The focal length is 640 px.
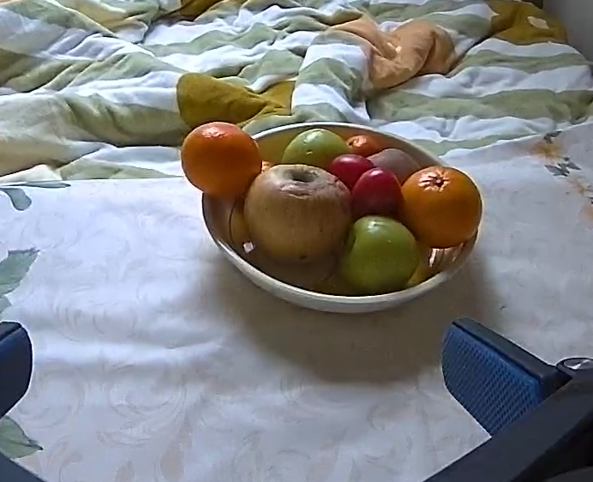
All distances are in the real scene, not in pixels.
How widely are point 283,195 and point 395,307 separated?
4.17 inches

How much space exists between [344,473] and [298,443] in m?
0.03

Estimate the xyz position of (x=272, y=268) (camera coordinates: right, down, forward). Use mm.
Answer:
(-16, 18, 417)

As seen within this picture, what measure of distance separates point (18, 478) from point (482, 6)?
4.198ft

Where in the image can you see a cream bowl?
(323,290)

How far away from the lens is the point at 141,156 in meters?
0.82

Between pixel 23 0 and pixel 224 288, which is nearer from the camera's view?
pixel 224 288

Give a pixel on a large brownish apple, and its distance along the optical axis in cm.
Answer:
(297, 213), 39.2 cm

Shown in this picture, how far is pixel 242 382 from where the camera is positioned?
0.37m

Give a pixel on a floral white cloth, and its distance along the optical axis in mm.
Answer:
[152, 337], 387 mm

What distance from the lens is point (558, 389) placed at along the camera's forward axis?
101mm

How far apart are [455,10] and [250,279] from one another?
0.92 metres

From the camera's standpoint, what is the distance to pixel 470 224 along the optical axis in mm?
406

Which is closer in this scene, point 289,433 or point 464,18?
point 289,433

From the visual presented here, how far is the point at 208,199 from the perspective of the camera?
0.43 metres

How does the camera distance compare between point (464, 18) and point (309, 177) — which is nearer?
point (309, 177)

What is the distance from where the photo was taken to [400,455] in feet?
1.11

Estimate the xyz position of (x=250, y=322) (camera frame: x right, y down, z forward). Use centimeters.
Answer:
(-2.8, 5.2, 40.2)

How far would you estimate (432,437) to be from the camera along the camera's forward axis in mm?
347

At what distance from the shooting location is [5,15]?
907mm
